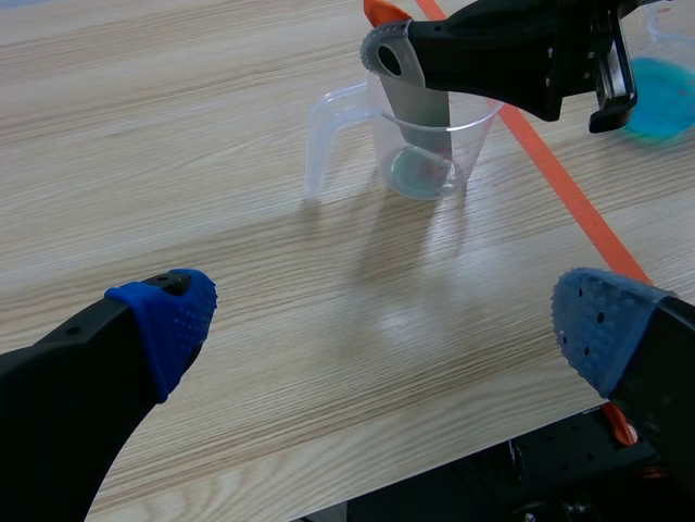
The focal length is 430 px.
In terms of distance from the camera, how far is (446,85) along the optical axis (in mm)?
221

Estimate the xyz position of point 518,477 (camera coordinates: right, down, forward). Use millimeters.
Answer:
(95, 119, 241)

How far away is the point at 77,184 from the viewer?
0.35 metres

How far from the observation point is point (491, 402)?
0.854 feet

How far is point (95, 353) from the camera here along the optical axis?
0.243 feet

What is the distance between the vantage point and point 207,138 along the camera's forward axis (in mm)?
377

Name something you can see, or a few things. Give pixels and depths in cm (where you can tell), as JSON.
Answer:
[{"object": "table", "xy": [217, 218], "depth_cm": 33.4}, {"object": "clear measuring cup", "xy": [424, 152]}, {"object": "metal strip", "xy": [419, 108], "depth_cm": 24.9}]

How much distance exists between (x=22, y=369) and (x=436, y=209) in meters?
0.30

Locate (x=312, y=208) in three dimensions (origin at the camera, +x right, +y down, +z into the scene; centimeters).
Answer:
(-3.1, -4.8, 33.6)

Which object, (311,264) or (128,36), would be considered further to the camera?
(128,36)

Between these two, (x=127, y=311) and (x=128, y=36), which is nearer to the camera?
(x=127, y=311)

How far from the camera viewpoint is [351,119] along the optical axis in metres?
0.28

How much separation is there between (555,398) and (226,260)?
0.24 metres

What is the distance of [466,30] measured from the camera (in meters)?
0.20

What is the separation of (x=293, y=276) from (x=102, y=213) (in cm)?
16.9

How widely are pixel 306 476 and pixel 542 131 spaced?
1.088 ft

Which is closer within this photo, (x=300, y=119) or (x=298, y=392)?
(x=298, y=392)

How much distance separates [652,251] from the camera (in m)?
0.31
